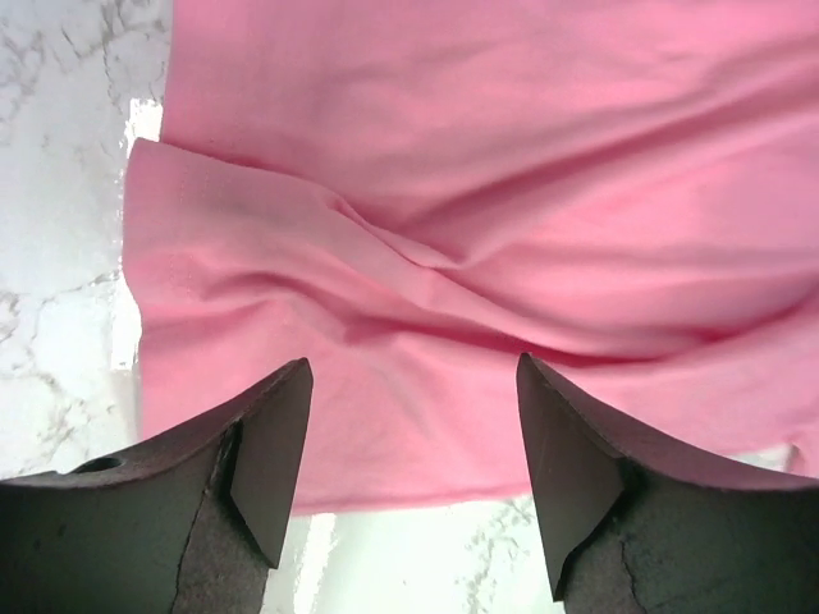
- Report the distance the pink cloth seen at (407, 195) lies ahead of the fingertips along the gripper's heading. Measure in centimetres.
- 8.7 centimetres
